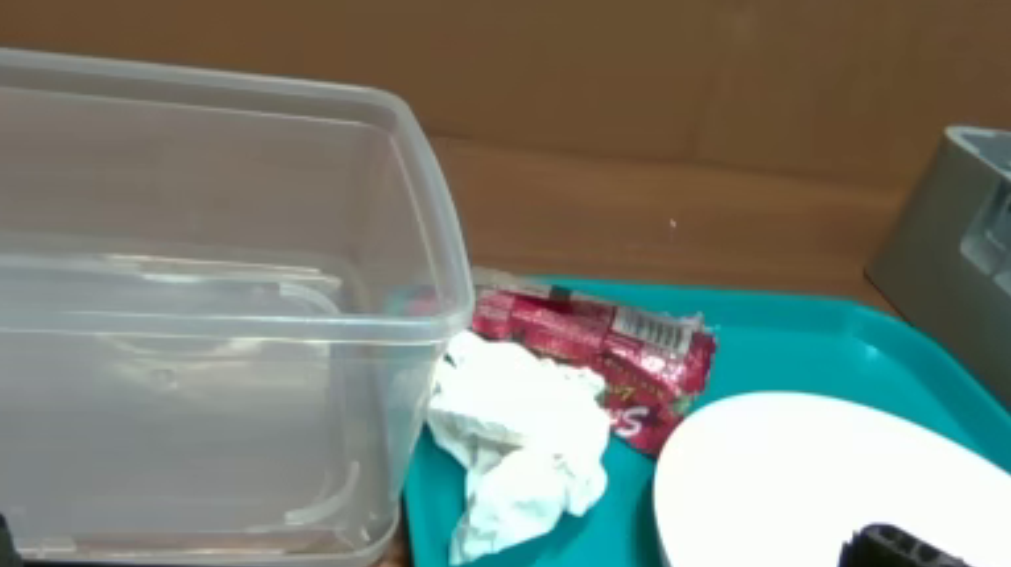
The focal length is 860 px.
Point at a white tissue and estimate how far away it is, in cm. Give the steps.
Position in the image: (521, 423)
Endpoints: (449, 451), (608, 427)
Size in the image = sqrt((608 - 449)^2 + (451 - 427)^2) = 161 px
Physical size ≈ 6.1 cm
Distance = focal length * physical size / size in the image = 860 * 6.1 / 161 = 32.6 cm
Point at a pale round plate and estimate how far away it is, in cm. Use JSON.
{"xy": [790, 468], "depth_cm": 36.5}
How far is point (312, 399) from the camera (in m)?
0.253
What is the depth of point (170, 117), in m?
0.375
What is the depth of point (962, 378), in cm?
43.6
